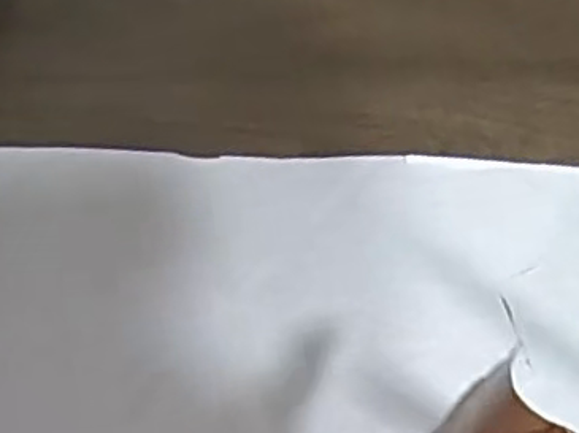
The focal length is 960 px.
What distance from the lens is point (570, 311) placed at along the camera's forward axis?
0.412 metres

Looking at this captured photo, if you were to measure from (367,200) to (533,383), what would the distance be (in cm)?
11.0

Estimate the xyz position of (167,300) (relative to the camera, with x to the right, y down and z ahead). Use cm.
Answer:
(-5.2, 3.6, 42.3)

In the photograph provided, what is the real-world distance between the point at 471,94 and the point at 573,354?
0.448ft

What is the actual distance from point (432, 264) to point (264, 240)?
7.6cm

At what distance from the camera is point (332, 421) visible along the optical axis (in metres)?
0.400

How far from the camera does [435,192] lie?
1.433 feet

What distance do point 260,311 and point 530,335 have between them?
4.65 inches

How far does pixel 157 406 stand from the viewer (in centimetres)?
41.0

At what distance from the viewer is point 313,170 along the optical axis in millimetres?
441

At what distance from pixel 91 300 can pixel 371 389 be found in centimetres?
12.8

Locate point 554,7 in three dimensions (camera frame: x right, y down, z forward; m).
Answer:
(0.135, -0.107, 0.476)

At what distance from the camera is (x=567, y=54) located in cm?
46.4

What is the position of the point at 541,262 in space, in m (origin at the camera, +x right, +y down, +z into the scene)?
(0.114, 0.021, 0.422)

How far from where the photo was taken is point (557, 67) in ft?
1.518

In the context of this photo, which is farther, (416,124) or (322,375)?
(416,124)

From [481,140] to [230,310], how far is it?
0.144 m

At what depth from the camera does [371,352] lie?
1.346ft

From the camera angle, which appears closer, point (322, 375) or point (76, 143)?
point (322, 375)

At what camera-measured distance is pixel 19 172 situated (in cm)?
45.7
